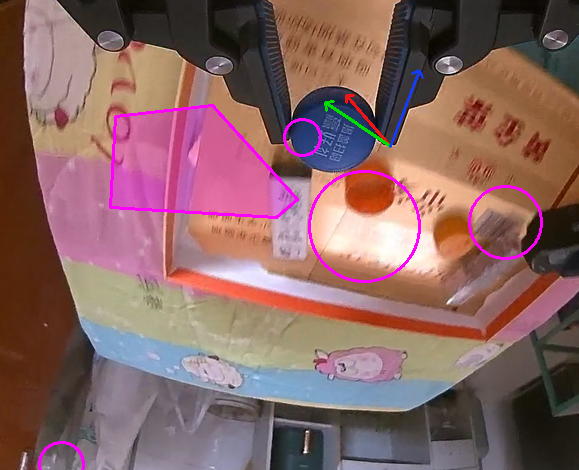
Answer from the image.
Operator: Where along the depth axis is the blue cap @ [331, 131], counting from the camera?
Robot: 11.5 cm
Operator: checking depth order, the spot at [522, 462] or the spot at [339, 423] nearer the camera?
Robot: the spot at [339, 423]
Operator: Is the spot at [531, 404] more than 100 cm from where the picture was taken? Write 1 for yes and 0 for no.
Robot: 1
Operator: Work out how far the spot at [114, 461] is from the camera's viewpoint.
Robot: 107.7 cm
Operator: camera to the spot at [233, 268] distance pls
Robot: 28.0 cm
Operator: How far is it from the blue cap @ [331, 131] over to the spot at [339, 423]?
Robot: 172.1 cm
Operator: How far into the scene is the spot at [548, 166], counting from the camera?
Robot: 19.7 cm
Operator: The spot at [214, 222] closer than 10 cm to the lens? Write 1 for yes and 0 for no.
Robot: 0
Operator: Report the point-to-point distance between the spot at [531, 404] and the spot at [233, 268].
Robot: 281.6 cm
